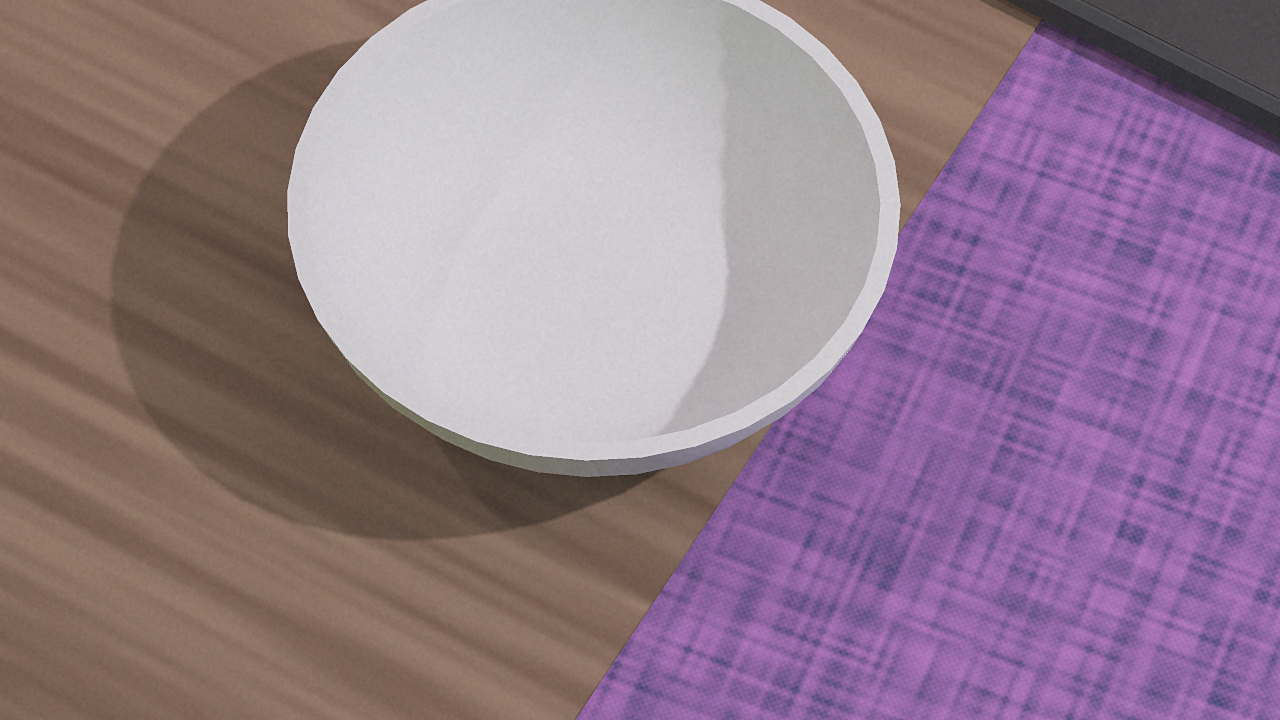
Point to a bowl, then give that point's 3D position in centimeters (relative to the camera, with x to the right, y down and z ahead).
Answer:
(593, 224), at (-0.7, -2.1, 55.1)

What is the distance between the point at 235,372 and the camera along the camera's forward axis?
21.25 inches

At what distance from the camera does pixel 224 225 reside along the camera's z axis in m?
0.555

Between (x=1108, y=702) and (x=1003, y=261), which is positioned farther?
(x=1003, y=261)

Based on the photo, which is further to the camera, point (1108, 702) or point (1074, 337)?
point (1074, 337)

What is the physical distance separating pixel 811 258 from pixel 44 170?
0.125 meters

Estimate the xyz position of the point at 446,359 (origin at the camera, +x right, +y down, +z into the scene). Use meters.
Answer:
(-0.030, 0.000, 0.535)

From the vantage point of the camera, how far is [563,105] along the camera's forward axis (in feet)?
1.825

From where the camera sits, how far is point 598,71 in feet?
1.822

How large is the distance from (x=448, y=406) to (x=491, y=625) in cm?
3.4

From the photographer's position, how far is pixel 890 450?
534 millimetres

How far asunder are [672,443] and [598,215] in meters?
0.064

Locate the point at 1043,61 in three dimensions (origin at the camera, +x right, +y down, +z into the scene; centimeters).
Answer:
(6.7, -4.9, 57.5)

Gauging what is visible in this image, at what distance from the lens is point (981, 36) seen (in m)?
0.577

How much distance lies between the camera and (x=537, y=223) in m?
0.551

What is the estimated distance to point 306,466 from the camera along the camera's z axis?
531mm

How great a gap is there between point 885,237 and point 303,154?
0.089 m
